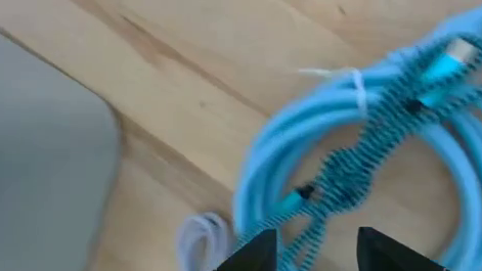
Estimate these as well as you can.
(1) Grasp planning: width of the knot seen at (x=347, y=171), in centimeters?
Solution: 2.0 centimeters
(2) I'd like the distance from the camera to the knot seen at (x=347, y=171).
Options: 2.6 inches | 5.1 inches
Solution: 5.1 inches
